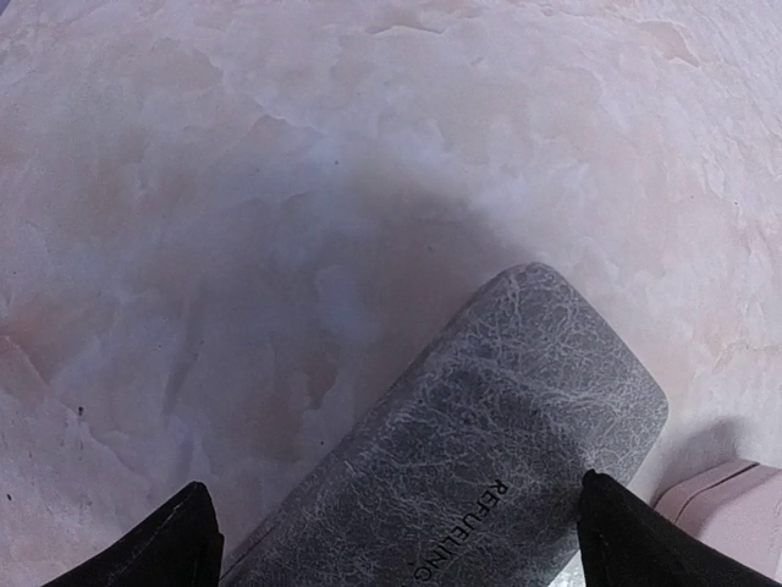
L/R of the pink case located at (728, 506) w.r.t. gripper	right
